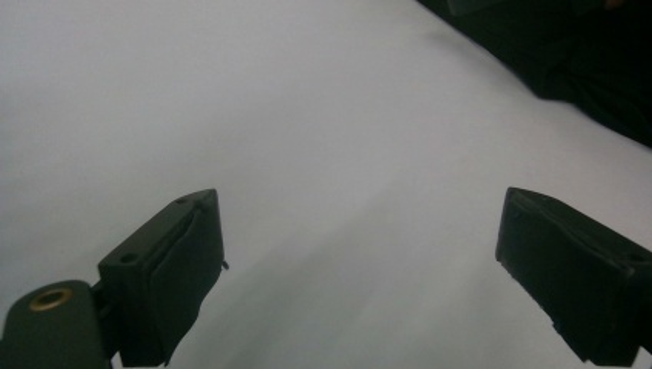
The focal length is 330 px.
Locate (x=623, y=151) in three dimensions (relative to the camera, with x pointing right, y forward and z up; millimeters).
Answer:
(173, 192, 19)

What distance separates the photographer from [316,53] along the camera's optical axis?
208mm

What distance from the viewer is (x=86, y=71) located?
0.177 metres

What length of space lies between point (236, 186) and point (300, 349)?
0.239 feet

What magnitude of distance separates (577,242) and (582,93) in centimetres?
19.0

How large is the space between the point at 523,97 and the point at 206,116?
0.624ft

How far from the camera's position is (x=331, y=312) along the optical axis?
0.411 ft

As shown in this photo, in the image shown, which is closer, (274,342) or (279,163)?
(274,342)

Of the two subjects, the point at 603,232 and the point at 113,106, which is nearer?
the point at 603,232

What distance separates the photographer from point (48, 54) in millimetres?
180

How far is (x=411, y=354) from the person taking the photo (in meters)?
0.121

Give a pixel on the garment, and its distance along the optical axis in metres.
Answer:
(585,69), 0.219 metres

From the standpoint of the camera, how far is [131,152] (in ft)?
0.500

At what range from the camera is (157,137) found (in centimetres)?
15.9

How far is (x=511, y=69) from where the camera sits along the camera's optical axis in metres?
0.223

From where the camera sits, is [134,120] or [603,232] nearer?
[603,232]

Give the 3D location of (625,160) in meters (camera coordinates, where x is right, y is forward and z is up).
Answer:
(0.170, 0.188, 0.014)

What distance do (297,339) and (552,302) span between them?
0.265 ft
